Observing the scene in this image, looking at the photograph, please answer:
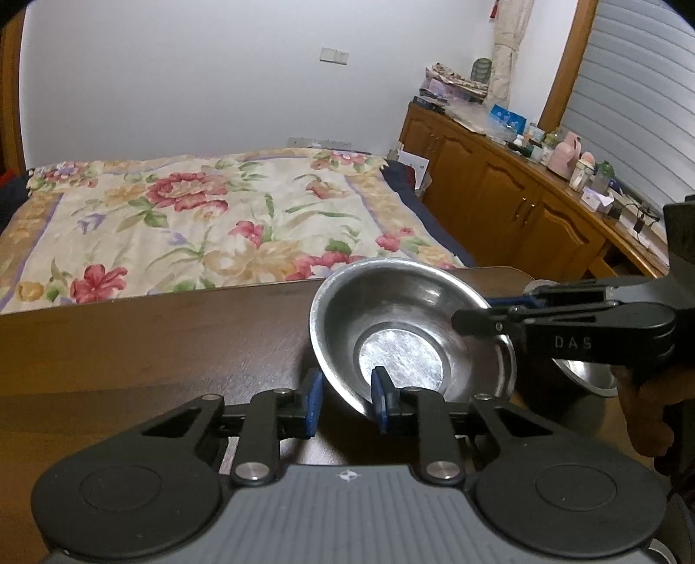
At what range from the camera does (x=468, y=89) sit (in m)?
1.564

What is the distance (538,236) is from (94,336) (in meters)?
1.427

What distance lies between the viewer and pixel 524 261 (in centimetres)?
126.6

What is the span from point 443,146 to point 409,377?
70.78 inches

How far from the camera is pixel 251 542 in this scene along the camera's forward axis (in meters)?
0.041

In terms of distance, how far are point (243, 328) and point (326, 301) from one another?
6.9 centimetres

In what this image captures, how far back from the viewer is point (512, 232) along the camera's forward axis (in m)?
1.307

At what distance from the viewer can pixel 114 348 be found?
6.76 inches

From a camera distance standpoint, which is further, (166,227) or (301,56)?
(301,56)

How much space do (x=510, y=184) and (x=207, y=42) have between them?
1.717 metres

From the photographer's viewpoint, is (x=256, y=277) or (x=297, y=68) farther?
(x=297, y=68)

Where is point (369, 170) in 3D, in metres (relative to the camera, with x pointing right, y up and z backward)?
(0.065, 0.509, -1.178)

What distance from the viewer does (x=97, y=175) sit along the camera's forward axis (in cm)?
78.6

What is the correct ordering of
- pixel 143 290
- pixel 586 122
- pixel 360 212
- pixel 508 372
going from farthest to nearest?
1. pixel 586 122
2. pixel 360 212
3. pixel 143 290
4. pixel 508 372

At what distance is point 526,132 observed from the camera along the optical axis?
144.4cm

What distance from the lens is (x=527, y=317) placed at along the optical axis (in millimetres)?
161

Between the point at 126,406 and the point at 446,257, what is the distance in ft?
2.805

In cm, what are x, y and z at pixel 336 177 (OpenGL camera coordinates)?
(-5.5, 44.3, -108.9)

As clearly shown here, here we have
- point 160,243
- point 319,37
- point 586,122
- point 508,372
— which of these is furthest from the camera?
point 319,37

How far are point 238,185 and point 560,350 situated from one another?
986mm

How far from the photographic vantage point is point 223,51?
124.8cm

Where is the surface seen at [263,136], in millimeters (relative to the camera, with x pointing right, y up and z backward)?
(-539, 1003, -1725)

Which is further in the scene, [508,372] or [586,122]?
[586,122]
